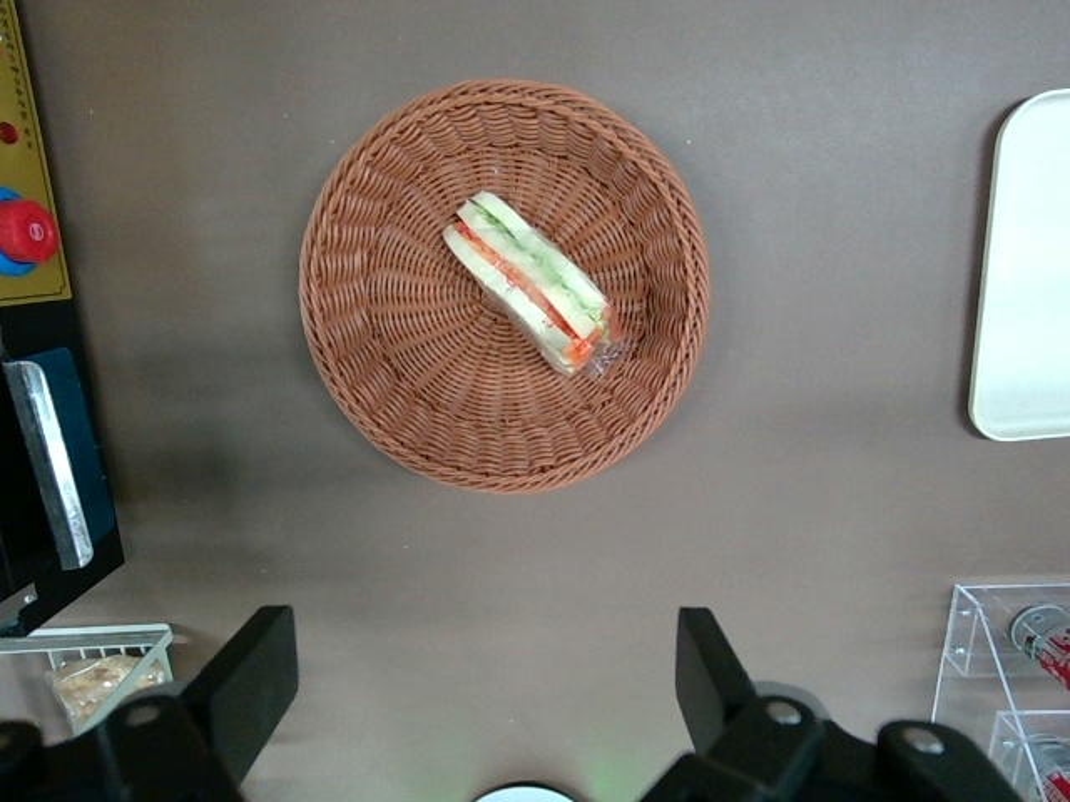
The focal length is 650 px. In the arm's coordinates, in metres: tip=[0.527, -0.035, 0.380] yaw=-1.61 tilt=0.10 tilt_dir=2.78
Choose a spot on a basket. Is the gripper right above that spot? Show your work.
Basket: pixel (422, 363)
Where the gripper would land: (536, 356)
Error right in the picture ≈ -0.093 m
Error up in the picture ≈ -0.005 m
Picture right, in the arm's axes = (cos(yaw), sin(yaw)) = (cos(-1.61), sin(-1.61)) = (-0.039, -0.999)
Picture up, in the arm's axes = (-sin(yaw), cos(yaw)) = (0.999, -0.039)
Move = error right * picture right + error up * picture up = -0.093 * (-0.039, -0.999) + (-0.005) * (0.999, -0.039) = (-0.001, 0.093) m
Goal = tip + move = (0.527, -0.035) + (-0.001, 0.093) = (0.526, 0.058) m
Length of the move = sqrt((-0.001)^2 + 0.093^2) = 0.093 m
Lined up (within 0.02 m)? 0.093 >= 0.02, so no
